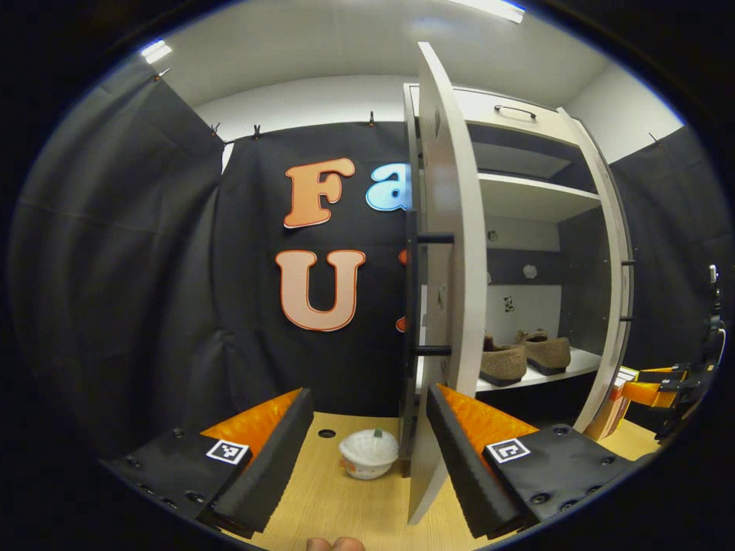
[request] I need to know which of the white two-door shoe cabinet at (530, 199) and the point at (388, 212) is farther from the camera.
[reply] The point at (388, 212).
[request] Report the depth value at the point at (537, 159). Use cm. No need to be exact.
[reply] About 50 cm.
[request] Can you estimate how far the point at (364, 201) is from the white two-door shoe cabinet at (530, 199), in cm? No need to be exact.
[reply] About 55 cm.
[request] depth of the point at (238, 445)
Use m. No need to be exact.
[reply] About 0.07 m.
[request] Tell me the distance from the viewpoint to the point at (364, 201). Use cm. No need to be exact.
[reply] About 83 cm.
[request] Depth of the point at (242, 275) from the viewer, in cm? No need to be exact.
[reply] About 81 cm.
